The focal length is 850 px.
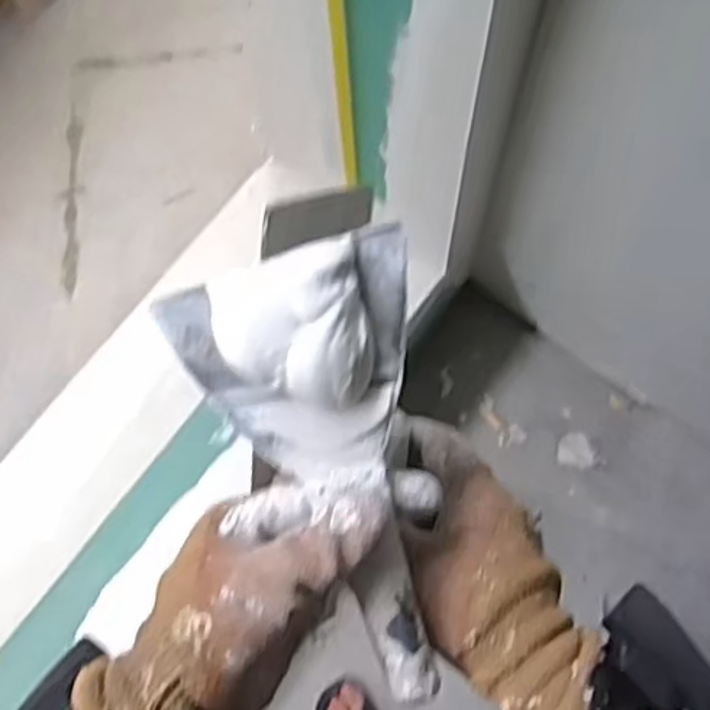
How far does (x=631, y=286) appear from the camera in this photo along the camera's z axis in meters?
1.549

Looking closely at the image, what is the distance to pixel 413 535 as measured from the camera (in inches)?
17.02

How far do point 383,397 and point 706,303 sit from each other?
50.06 inches

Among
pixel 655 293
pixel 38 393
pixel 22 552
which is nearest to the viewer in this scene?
pixel 22 552

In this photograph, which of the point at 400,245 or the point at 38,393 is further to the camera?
the point at 38,393

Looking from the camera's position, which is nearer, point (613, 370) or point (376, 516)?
point (376, 516)

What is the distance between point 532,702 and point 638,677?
0.054m

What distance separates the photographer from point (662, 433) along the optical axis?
5.137 feet

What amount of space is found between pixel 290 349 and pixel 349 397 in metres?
0.035

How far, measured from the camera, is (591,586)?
1552 mm

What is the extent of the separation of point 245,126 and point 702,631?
132.4cm

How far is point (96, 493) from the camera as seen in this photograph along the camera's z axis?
1.301 metres

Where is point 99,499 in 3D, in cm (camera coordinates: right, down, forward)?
(-38.6, 21.7, 130.1)

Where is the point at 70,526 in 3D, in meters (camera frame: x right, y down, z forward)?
(-0.426, 0.256, 1.293)

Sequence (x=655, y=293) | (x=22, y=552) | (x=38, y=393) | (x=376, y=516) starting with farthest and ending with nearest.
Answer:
(x=38, y=393) > (x=655, y=293) > (x=22, y=552) > (x=376, y=516)

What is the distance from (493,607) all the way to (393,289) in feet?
0.536

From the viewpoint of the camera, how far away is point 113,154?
1809 millimetres

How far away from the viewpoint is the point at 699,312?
1.507 m

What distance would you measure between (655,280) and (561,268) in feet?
0.559

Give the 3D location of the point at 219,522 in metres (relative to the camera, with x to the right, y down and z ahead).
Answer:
(-0.063, 0.078, 0.403)

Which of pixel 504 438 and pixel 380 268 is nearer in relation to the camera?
pixel 380 268

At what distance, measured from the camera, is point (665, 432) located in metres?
1.564

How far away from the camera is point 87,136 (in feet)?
5.960
